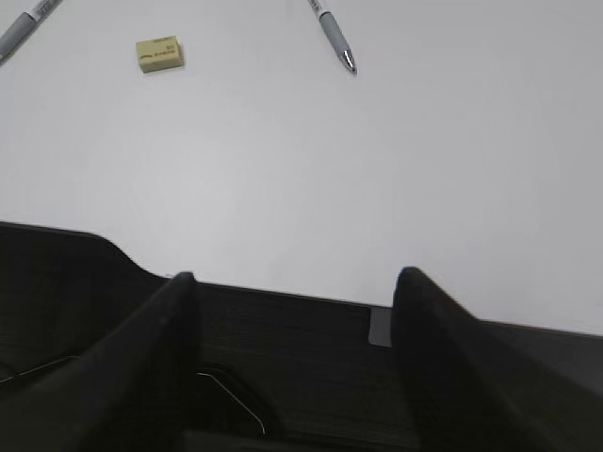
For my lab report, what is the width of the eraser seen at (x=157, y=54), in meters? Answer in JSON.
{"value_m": 0.022}

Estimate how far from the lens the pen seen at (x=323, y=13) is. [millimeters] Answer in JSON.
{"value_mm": 376}

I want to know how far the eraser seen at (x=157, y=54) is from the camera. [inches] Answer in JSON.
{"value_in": 14.2}

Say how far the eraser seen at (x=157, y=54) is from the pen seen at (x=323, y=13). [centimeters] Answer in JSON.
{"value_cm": 13.6}

